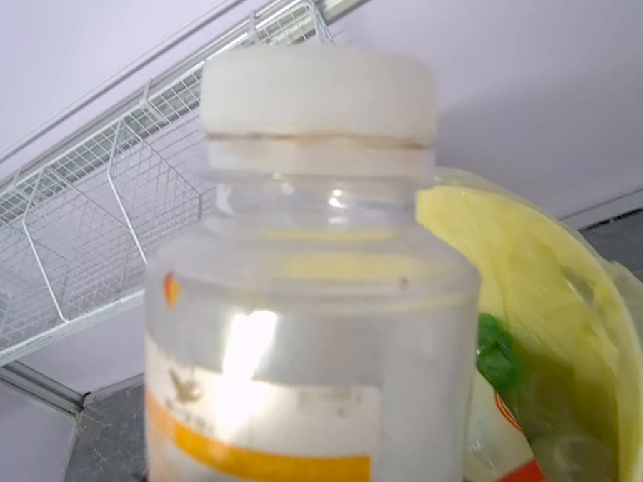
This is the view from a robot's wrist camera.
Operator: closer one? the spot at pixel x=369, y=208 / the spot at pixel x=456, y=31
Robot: The spot at pixel x=369, y=208.
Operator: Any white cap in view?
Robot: Yes.
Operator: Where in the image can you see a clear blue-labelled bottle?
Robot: Clear blue-labelled bottle not visible.
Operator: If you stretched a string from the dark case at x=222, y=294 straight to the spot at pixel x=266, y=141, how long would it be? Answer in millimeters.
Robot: No dark case visible.
